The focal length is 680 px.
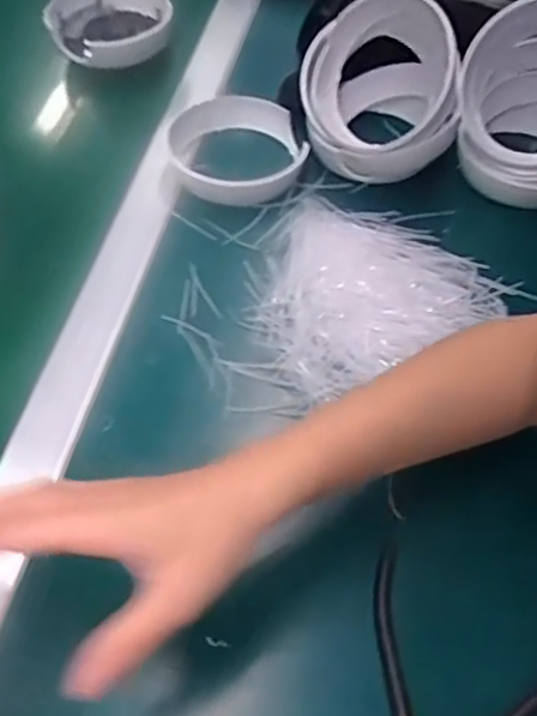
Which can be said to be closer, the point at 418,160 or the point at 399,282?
the point at 399,282

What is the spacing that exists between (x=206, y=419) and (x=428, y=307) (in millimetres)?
181

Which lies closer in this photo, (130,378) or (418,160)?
(130,378)

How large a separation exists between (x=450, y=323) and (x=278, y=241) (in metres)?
0.150

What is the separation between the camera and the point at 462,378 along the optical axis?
1.184 feet

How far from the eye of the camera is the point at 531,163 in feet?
1.784

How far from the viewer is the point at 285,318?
19.57 inches

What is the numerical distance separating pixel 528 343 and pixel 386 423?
9.9 centimetres

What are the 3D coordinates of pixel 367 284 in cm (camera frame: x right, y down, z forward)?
(7.3, -5.3, 50.2)

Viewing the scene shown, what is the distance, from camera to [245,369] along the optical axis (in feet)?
1.550

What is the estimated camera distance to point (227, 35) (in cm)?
86.9

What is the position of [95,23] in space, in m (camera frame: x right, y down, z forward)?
(-0.172, -0.331, 0.704)

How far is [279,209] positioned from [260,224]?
0.029m

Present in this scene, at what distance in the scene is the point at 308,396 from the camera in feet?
1.493

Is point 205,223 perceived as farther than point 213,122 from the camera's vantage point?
No

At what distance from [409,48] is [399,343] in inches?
10.93

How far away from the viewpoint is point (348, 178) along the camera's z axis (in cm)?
59.2

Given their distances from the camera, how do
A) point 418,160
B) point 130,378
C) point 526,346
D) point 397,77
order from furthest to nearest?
point 397,77, point 418,160, point 130,378, point 526,346

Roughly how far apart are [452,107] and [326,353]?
0.769 feet

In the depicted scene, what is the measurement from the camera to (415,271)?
1.709 ft

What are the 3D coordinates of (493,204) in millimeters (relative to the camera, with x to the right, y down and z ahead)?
(188, -128, 576)

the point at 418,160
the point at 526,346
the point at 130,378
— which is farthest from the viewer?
the point at 418,160

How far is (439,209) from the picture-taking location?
1.871 feet
